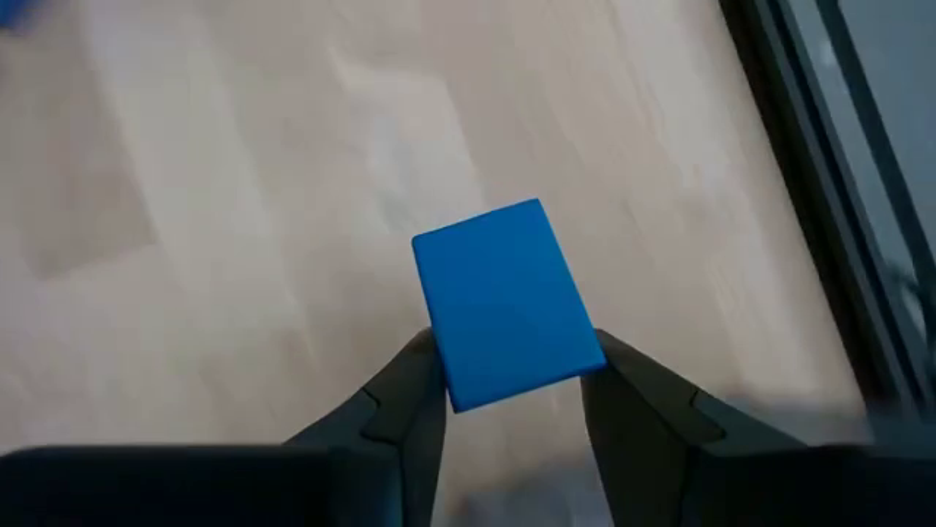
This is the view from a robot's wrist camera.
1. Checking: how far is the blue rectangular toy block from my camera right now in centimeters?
9.0cm
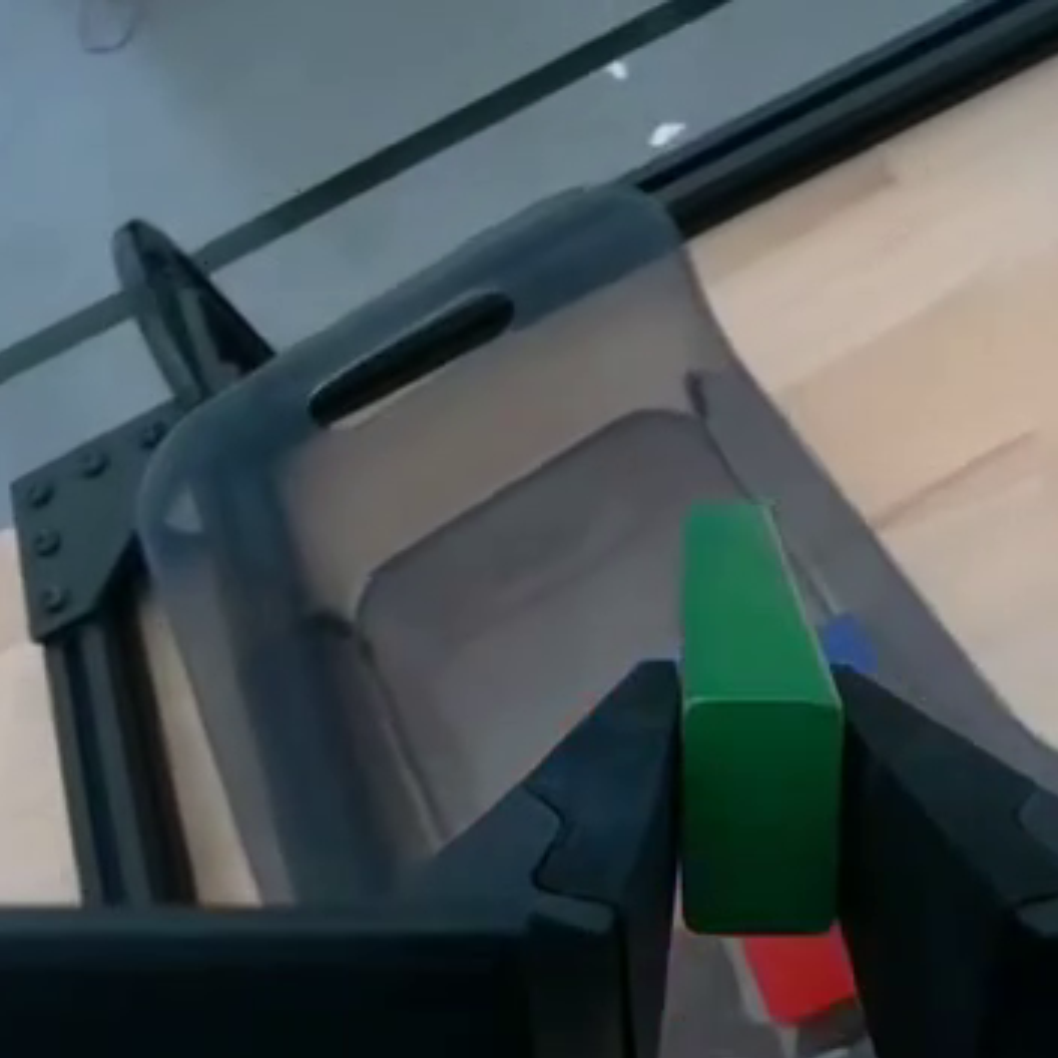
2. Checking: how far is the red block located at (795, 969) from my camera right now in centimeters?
20.6cm
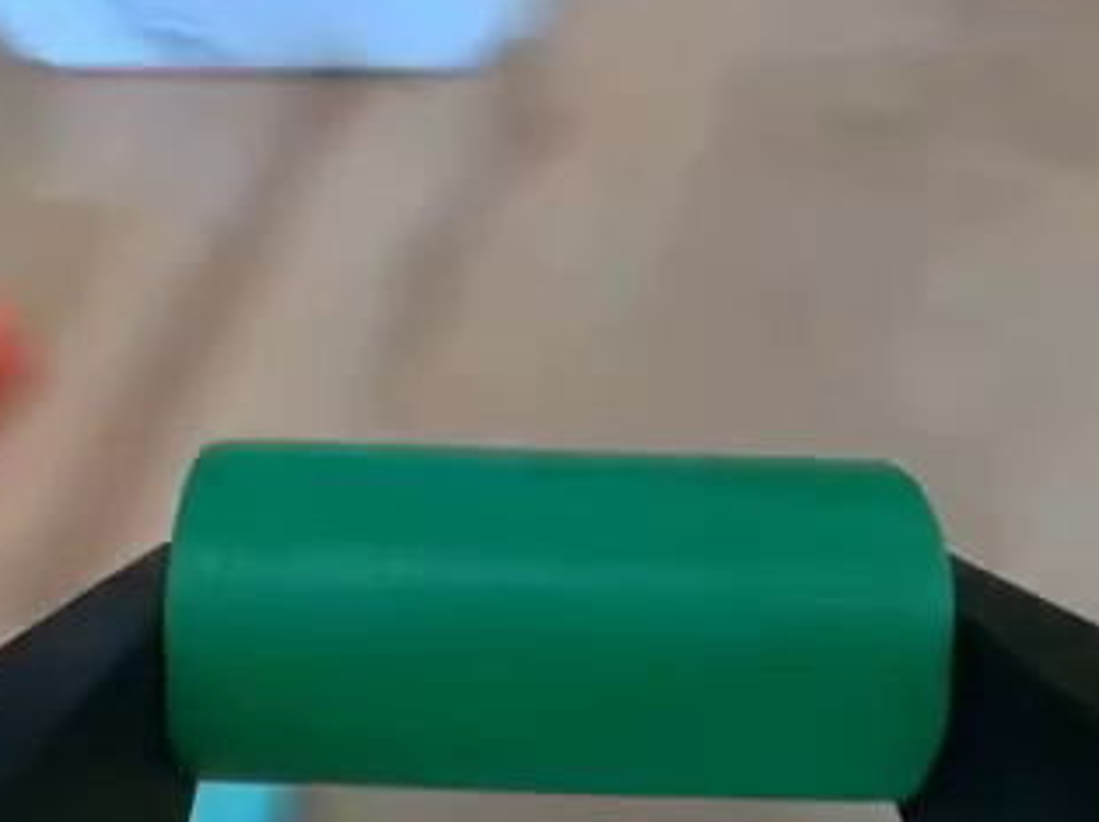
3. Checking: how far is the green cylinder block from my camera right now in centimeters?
8.8cm
